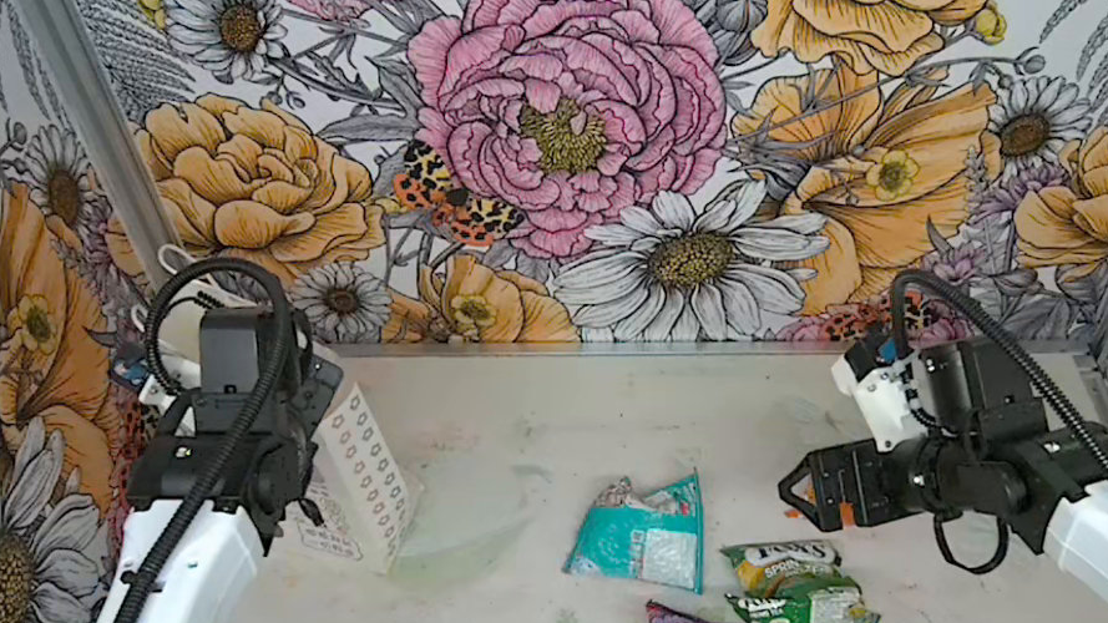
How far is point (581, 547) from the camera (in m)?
1.02
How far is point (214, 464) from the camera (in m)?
0.55
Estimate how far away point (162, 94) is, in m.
1.00
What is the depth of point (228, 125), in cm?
102.7
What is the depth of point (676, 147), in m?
1.05
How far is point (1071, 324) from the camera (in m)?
1.26
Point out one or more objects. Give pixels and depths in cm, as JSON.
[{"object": "teal snack packet", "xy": [627, 532], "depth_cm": 99.1}, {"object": "white patterned paper bag", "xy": [362, 496], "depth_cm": 90.7}, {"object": "right black corrugated cable", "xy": [910, 293], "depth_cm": 123.3}]
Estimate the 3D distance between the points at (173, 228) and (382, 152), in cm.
28.5
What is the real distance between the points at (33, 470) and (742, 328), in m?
0.82
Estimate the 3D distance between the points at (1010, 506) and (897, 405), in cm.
17.3
